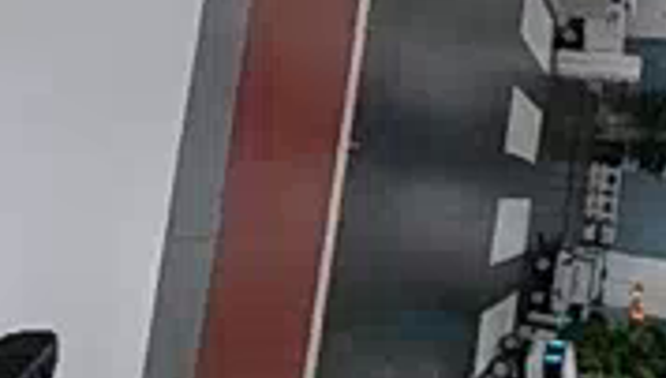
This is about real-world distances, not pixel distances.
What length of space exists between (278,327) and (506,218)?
4516mm

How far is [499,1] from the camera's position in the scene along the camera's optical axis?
568.0cm

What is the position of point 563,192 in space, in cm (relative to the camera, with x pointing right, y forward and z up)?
(313.3, 1089.2, -4.4)

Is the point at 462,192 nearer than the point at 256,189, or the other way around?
the point at 256,189

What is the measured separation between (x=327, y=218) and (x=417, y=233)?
4.408 ft

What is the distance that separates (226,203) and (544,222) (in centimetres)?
764.9

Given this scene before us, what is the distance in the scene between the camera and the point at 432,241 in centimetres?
482.5

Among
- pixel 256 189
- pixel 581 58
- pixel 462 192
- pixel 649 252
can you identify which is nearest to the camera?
pixel 256 189

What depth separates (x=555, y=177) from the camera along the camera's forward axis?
395.44 inches

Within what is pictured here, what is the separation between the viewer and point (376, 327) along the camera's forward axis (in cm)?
406.8

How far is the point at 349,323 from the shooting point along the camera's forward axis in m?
3.676

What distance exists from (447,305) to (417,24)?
84.64 inches

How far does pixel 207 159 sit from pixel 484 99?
365.5 cm

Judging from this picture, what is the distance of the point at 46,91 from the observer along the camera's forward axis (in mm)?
421

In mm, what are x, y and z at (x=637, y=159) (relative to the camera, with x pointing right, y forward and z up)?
(5586, 14535, 548)

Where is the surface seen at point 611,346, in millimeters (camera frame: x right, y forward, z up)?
(3045, 8827, -1701)

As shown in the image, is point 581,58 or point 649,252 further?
point 649,252

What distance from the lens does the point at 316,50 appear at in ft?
9.547

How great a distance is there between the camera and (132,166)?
19.61 inches

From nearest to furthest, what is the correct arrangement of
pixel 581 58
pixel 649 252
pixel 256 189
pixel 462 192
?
pixel 256 189 < pixel 462 192 < pixel 581 58 < pixel 649 252

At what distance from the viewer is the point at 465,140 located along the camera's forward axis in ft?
17.408

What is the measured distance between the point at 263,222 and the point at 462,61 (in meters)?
2.515

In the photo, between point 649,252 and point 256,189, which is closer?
point 256,189
